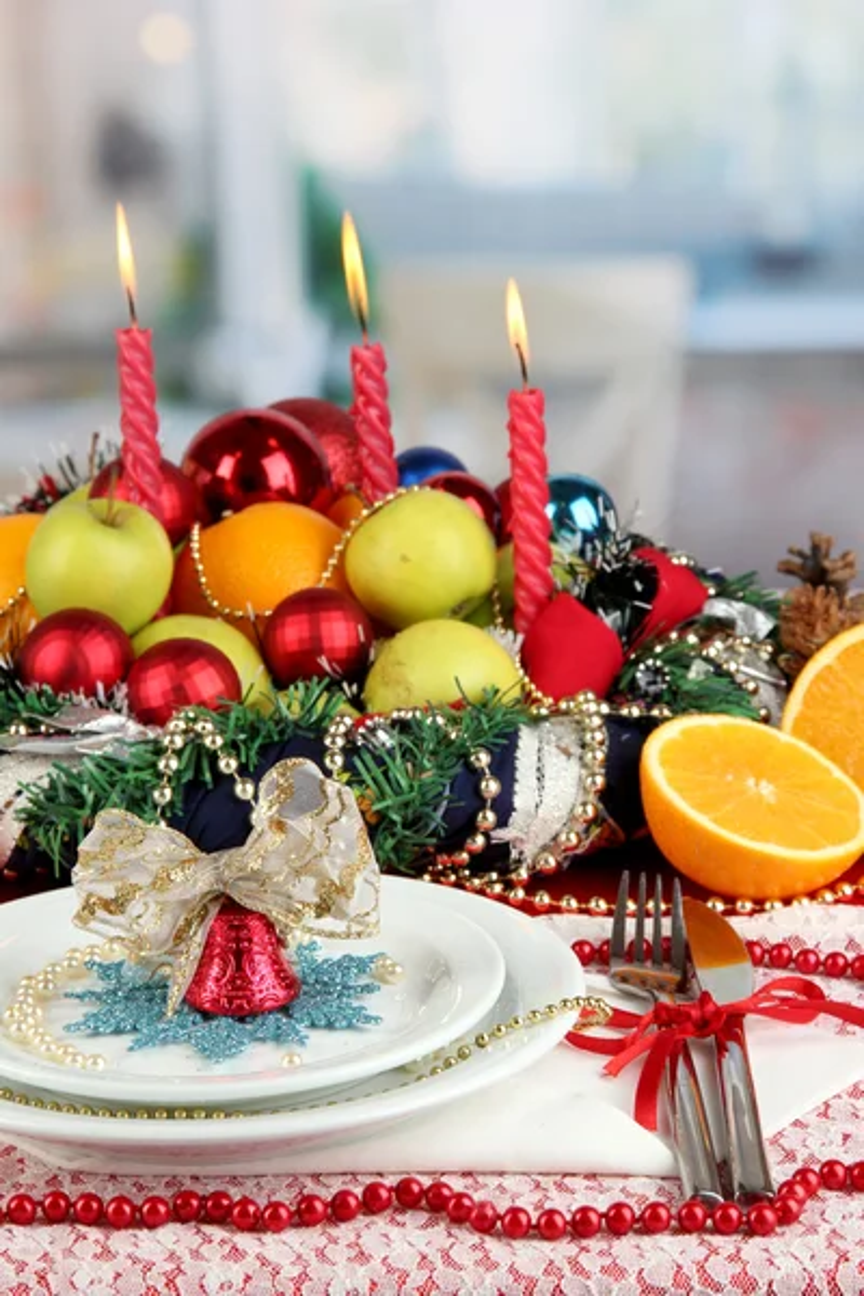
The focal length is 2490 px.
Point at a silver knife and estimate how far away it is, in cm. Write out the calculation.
Location: (731, 1046)
Endpoints: (707, 906), (754, 1199)
Size in the image = √((754 - 707)² + (1199 - 906)²) = 297 px
True size ≈ 12.1 cm
Depth = focal length · true size / size in the image = 2490 · 12.1 / 297 = 101.4 cm
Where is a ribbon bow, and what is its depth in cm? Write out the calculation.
Location: (255, 873)
Endpoints: (78, 901), (370, 847)
Size in the image = √((370 - 78)² + (901 - 847)²) = 297 px
True size ≈ 11.9 cm
Depth = focal length · true size / size in the image = 2490 · 11.9 / 297 = 99.8 cm
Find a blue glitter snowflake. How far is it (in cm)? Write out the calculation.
Location: (227, 1033)
Endpoints: (65, 1027), (379, 990)
Size in the image = √((379 - 65)² + (1027 - 990)²) = 316 px
True size ≈ 12.6 cm
Depth = focal length · true size / size in the image = 2490 · 12.6 / 316 = 99.3 cm
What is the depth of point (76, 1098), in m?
0.95
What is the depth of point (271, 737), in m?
1.25
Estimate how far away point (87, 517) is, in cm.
138.3
